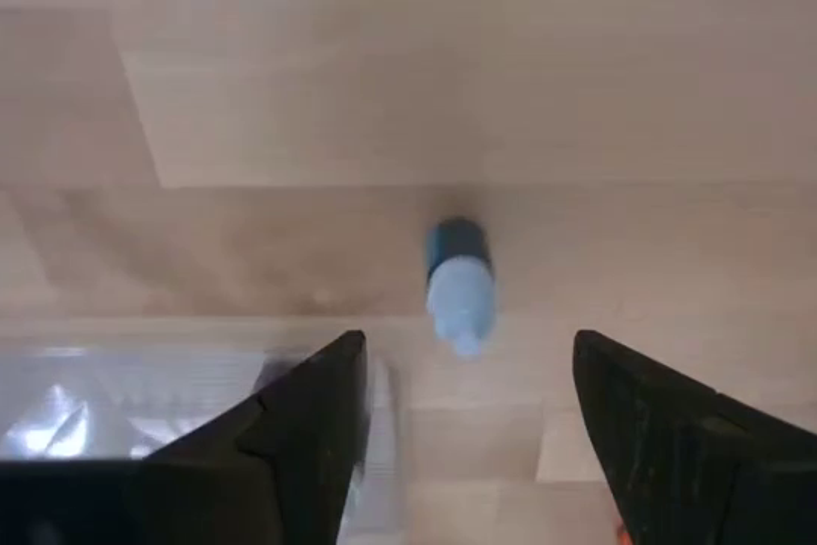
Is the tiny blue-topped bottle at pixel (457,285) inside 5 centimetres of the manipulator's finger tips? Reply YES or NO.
YES
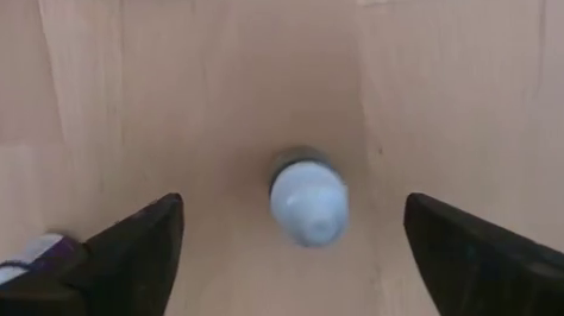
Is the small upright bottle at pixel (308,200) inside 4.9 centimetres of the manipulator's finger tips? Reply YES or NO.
YES
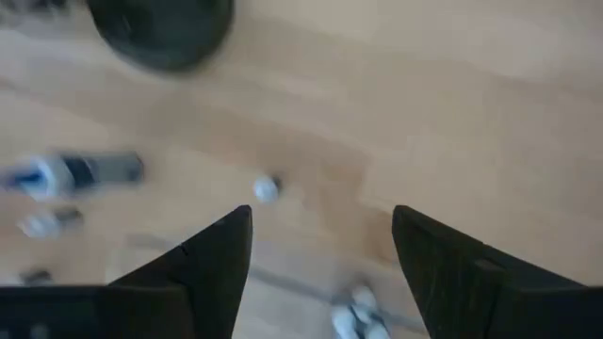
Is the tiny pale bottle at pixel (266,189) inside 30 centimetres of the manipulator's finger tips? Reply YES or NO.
YES
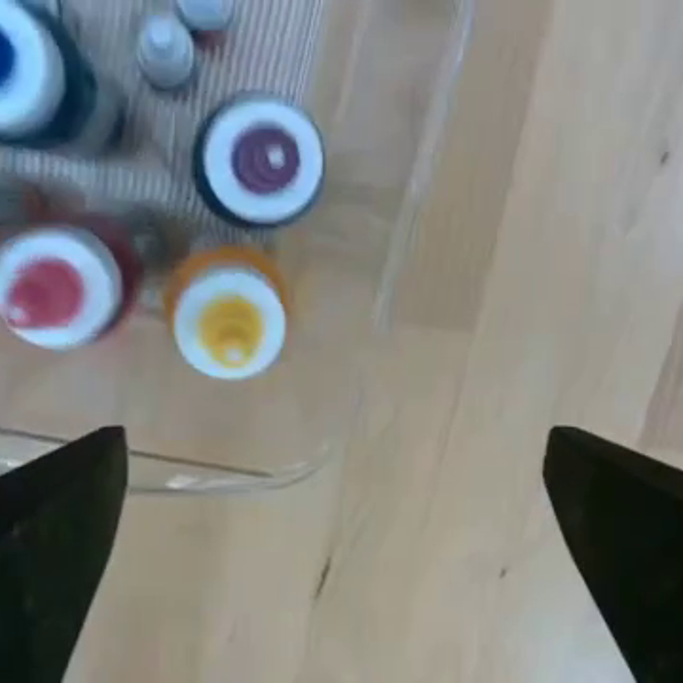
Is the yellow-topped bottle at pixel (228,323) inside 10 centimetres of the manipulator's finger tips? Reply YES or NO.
YES
